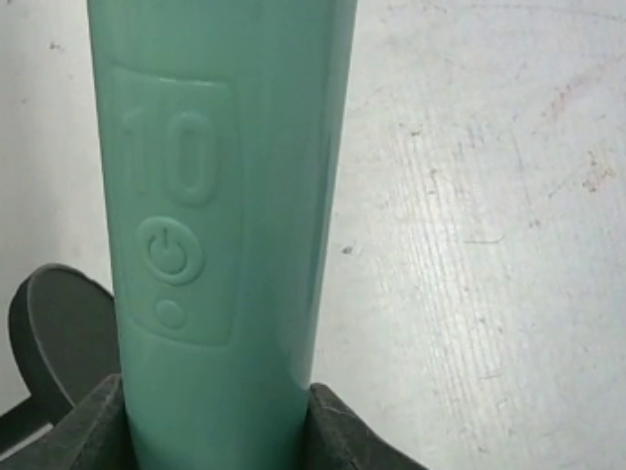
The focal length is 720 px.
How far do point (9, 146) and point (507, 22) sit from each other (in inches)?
11.63

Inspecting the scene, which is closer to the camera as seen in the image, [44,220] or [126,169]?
[126,169]

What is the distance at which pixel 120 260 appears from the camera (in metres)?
0.099

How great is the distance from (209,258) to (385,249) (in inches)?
11.50

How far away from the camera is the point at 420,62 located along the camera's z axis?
406 millimetres

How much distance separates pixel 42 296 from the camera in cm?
30.6

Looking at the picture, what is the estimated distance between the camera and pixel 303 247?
99 mm

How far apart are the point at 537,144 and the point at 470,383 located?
0.418ft

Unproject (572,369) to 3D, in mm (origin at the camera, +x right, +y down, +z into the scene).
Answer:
(124, 65, 353)

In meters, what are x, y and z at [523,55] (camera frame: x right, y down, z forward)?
(0.109, -0.093, 0.399)

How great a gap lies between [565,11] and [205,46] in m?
0.365

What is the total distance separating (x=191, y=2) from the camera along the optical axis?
3.08 inches

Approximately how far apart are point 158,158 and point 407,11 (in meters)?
0.353

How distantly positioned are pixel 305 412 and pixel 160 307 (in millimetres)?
37

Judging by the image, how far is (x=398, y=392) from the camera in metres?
0.360

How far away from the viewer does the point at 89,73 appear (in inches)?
17.16

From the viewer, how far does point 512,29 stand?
40.4 centimetres

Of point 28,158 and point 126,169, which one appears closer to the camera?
point 126,169

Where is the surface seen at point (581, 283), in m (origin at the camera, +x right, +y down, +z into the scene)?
(0.130, 0.025, 0.363)

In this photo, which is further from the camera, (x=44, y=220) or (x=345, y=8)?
(x=44, y=220)

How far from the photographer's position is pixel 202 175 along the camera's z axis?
0.288 feet

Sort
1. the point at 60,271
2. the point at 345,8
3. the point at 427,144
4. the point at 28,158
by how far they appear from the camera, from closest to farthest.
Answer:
the point at 345,8, the point at 60,271, the point at 427,144, the point at 28,158

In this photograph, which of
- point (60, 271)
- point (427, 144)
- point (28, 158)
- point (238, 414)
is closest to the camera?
point (238, 414)
